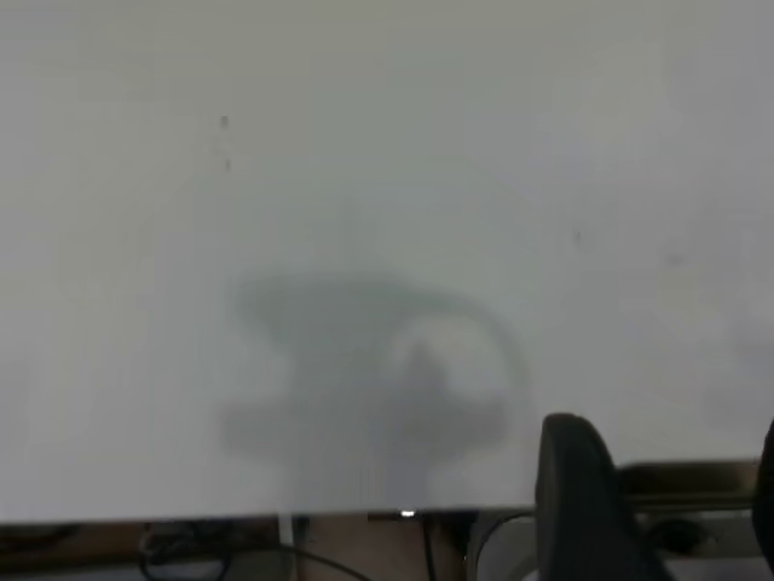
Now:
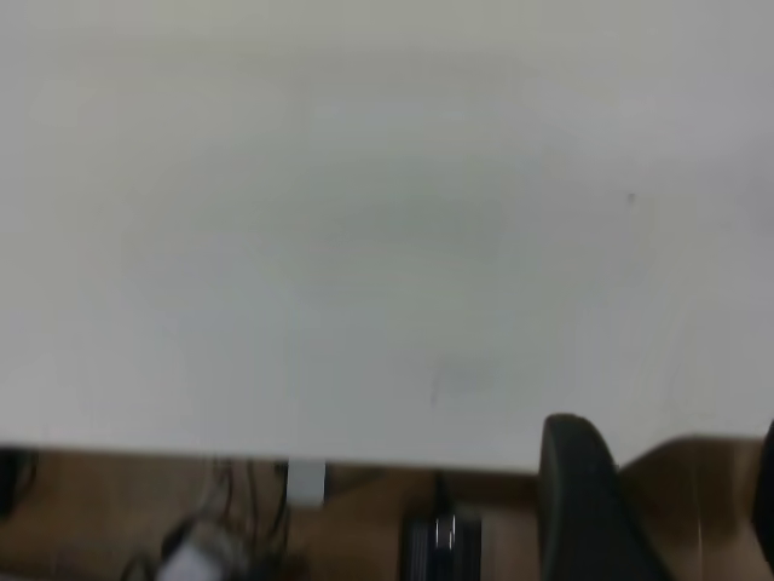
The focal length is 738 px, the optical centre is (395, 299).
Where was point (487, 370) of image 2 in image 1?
[437, 425]
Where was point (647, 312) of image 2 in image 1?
[589, 356]
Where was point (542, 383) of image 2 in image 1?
[490, 433]
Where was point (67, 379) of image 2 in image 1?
[18, 468]
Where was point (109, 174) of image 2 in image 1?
[19, 246]
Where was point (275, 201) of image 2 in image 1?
[204, 264]
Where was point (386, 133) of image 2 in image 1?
[316, 179]
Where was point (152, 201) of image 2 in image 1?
[72, 274]
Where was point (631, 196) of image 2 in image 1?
[574, 235]
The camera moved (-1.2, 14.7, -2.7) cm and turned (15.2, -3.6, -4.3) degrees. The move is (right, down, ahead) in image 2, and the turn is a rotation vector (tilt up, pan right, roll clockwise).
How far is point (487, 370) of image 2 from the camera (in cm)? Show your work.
In image 1: (437, 425)
Lens distortion: small
With the camera's turn undone = (437, 425) rotated by (-15.2, 3.6, 4.3) degrees = (471, 648)
Shift in y = 648 - 370 = 278 px
Pixels from centre = 648 - 299 = 349 px
Depth = (focal length * move down - pixels from centre * move ahead) / shift = (738 * 14.7 - 349 * (-2.7)) / 278 = (10848.6 - (-942.3)) / 278 = 11790.9 / 278 = 42.4 cm
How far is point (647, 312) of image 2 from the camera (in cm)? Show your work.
In image 1: (589, 356)
Lens distortion: small
With the camera's turn undone = (589, 356) rotated by (-15.2, 3.6, 4.3) degrees = (640, 583)
Shift in y = 583 - 312 = 271 px
Pixels from centre = 583 - 299 = 284 px
Depth = (focal length * move down - pixels from centre * move ahead) / shift = (738 * 14.7 - 284 * (-2.7)) / 271 = (10848.6 - (-766.8)) / 271 = 11615.4 / 271 = 42.9 cm
